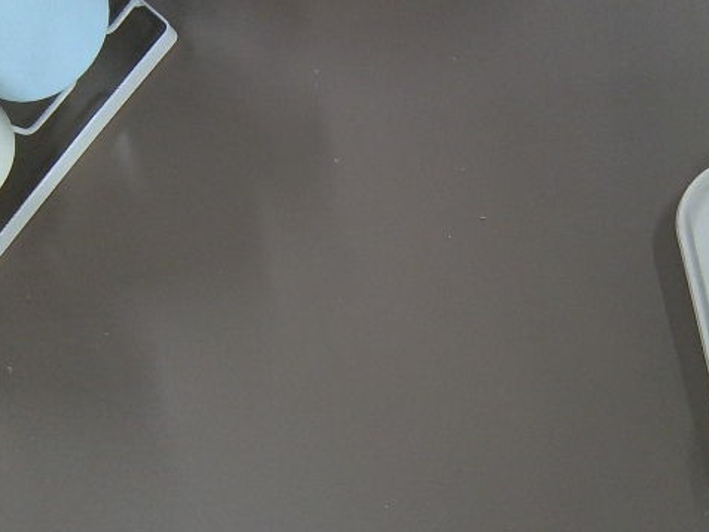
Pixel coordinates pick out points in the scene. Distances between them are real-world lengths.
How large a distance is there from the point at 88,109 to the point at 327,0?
0.493ft

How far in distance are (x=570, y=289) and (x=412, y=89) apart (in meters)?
0.145

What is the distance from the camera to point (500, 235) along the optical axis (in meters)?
0.392

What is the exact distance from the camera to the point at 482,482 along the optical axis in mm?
385

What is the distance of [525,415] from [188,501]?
20.0 centimetres

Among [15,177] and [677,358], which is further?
[15,177]

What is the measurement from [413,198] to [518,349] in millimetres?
105

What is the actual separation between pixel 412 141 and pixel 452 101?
0.106 ft

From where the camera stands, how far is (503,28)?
399 mm

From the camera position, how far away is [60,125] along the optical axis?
410mm

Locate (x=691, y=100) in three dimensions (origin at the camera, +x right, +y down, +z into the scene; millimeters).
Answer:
(192, -94, 388)

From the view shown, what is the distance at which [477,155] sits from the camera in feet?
1.299

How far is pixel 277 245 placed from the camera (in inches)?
15.82

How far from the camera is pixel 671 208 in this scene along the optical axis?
0.386 metres

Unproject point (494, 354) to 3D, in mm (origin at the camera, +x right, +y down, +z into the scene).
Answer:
(80, 50, 388)

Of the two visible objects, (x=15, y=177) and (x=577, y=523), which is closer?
(x=577, y=523)

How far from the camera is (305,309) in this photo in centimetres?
39.8

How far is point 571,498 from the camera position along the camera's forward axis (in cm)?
38.0

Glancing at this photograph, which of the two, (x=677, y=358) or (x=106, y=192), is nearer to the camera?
(x=677, y=358)

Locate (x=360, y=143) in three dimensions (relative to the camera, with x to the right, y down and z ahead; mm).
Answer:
(4, -70, 401)

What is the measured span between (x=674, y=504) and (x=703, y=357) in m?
0.085
